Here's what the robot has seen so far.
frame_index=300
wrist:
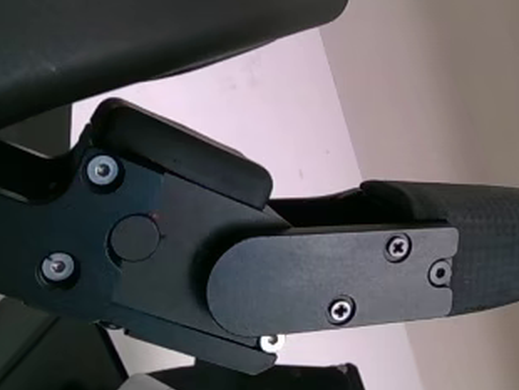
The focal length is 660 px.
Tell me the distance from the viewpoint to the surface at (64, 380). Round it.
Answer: 23 centimetres
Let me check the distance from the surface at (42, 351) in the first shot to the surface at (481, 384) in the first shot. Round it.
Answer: 67 centimetres
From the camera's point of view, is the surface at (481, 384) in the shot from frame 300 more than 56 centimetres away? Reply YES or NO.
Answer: YES
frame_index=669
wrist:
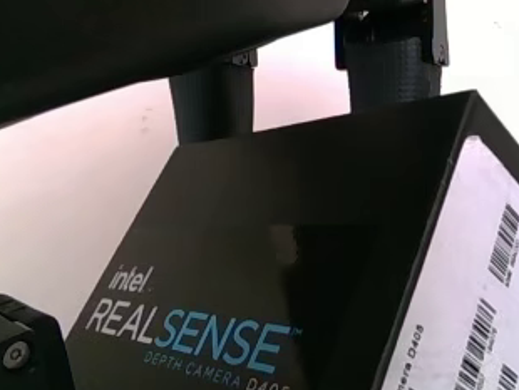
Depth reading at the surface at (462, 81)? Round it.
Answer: 26 centimetres
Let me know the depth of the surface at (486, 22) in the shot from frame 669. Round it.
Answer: 28 centimetres
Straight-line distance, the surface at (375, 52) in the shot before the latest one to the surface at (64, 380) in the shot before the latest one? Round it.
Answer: 44 centimetres
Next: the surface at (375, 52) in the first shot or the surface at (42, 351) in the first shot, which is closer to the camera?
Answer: the surface at (42, 351) in the first shot
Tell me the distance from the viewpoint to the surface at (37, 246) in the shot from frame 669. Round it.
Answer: 28 centimetres
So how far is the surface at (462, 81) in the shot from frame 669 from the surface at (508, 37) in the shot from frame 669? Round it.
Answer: 3 centimetres
